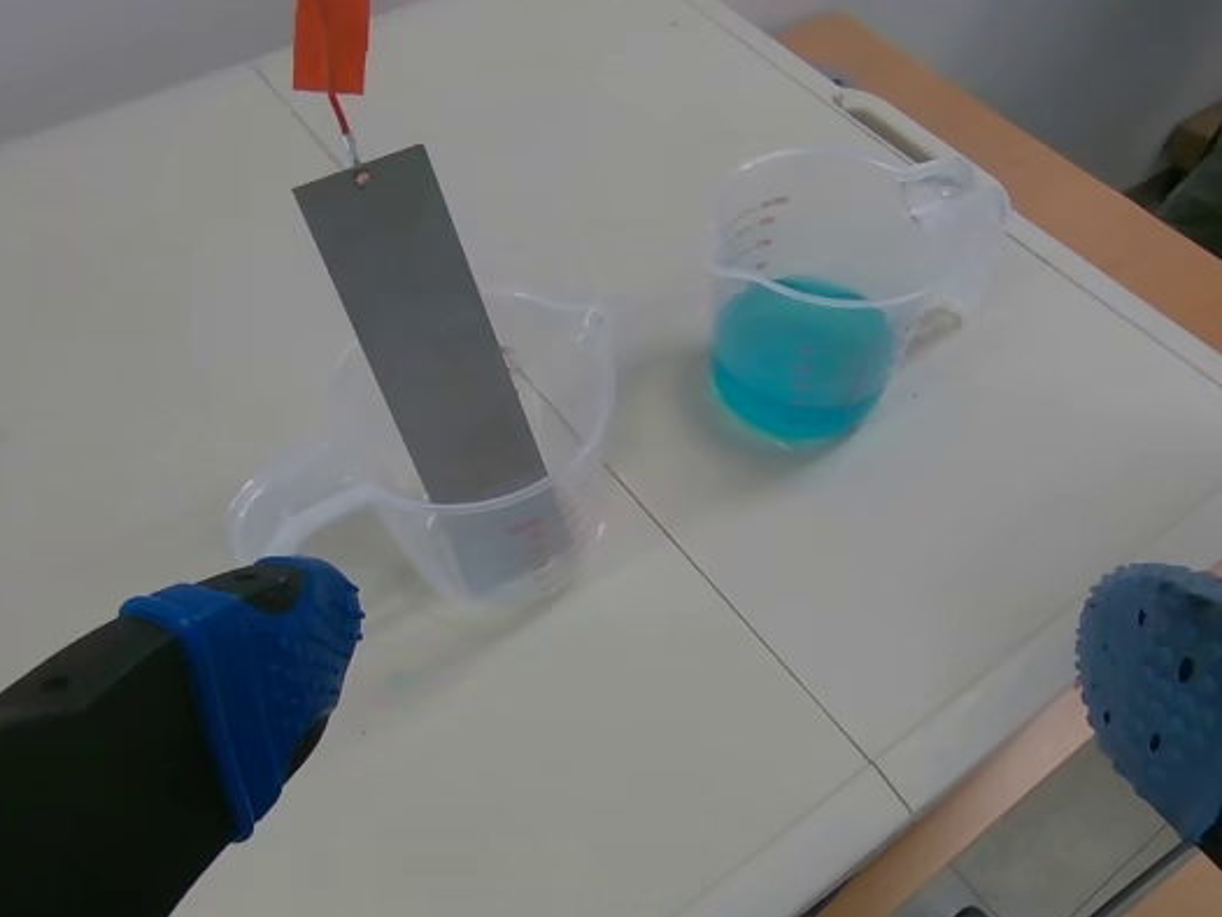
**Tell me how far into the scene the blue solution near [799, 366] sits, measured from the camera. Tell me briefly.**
Maybe 35 cm.

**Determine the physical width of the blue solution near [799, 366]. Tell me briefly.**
Just about 7 cm.

